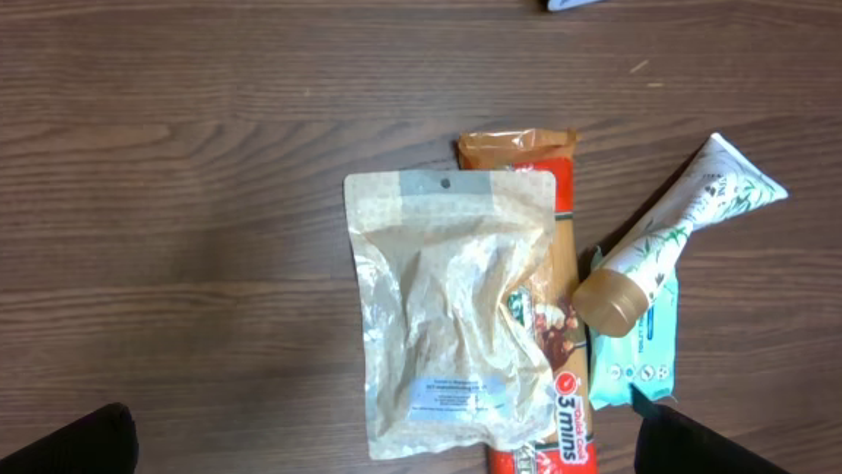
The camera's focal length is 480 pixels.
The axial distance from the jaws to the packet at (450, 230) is 0.259 m.
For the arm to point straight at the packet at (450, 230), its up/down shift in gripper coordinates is 0.062 m down.
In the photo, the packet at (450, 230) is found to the right of the gripper.
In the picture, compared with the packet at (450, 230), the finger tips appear lower.
